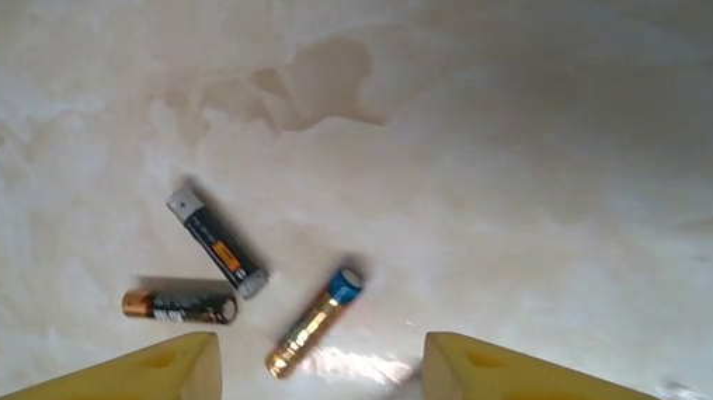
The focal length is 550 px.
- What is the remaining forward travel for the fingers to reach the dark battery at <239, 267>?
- 74 millimetres
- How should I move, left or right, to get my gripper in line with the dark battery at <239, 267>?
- Left
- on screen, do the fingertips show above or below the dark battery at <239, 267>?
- Below
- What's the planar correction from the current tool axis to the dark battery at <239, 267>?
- Left 26 millimetres, then down 38 millimetres
